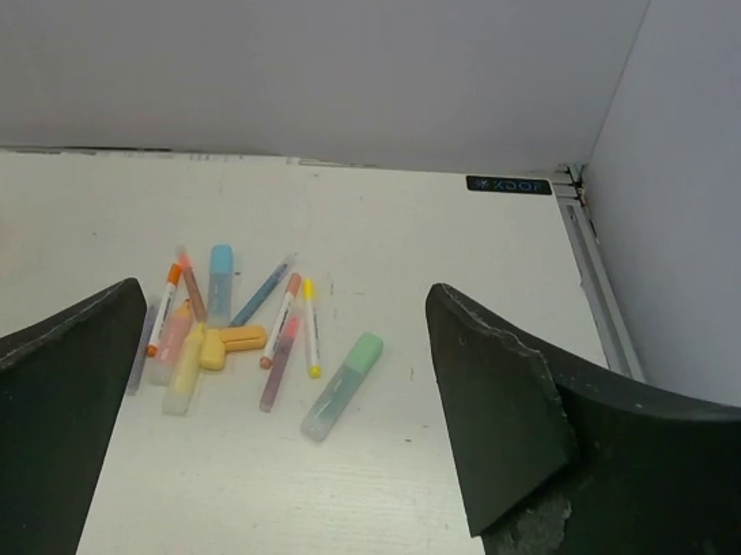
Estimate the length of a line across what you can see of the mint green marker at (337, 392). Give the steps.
Physical span ≈ 11.6 cm
Endpoints: (308, 437), (375, 336)
Span in pixels = √((375 - 308)² + (437 - 336)²) = 121 px
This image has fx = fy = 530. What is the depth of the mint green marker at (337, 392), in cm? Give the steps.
Depth = focal length · physical span / span in pixels = 530 · 11.6 / 121 = 50.8 cm
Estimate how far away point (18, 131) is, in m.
0.861
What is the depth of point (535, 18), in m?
0.622
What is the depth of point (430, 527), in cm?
41.3
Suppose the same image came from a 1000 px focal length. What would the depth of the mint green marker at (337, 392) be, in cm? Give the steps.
Depth = focal length · physical span / span in pixels = 1000 · 11.6 / 121 = 95.9 cm
